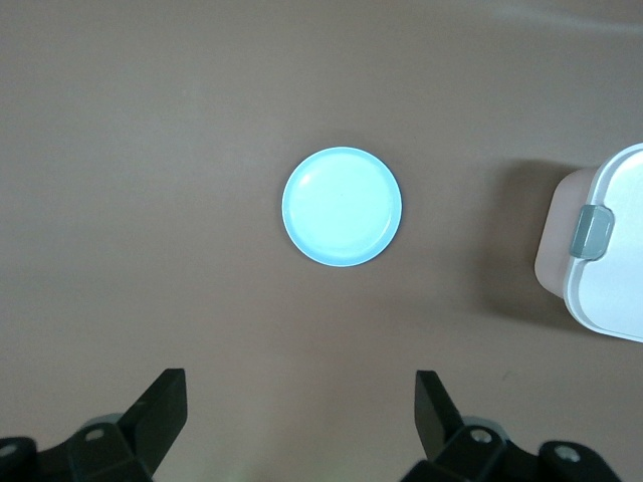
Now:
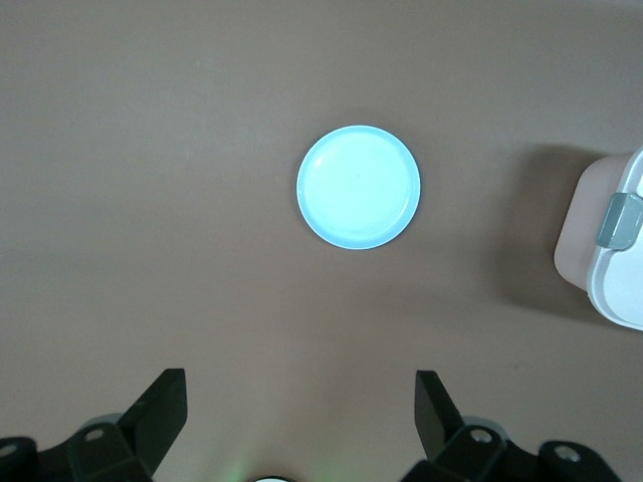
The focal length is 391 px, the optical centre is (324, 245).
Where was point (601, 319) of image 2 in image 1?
[584, 327]
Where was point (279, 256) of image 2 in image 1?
[268, 275]
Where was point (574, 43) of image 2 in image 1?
[541, 64]
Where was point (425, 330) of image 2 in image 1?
[413, 344]
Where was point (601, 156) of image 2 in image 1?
[573, 169]
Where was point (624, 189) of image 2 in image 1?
[592, 201]
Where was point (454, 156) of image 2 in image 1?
[433, 173]
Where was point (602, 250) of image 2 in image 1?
[575, 260]
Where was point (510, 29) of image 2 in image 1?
[481, 52]
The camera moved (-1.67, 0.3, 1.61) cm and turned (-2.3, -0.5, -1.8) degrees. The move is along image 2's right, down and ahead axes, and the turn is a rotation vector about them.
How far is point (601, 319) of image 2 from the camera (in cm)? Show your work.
Match in image 1: (584, 327)
Lens distortion: small
Corrected for the turn = (584, 327) rotated by (2.3, 0.5, 1.8) degrees = (584, 319)
Shift in x = 584 − 601 = -17 px
Pixels from centre = 584 − 324 = 260 px
Depth = (focal length × move right − pixels from centre × move ahead) / shift = (391 × (-1.67) − 260 × 1.61) / (-17) = (-652.97 − 418.6) / (-17) = -1071.57 / (-17) = 63.0 cm
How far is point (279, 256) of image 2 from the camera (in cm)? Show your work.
Match in image 1: (268, 275)
Lens distortion: small
Corrected for the turn = (268, 275) rotated by (2.3, 0.5, 1.8) degrees = (271, 258)
Shift in x = 271 − 279 = -8 px, too small to triangulate
Estimated depth ≈ 62.7 cm
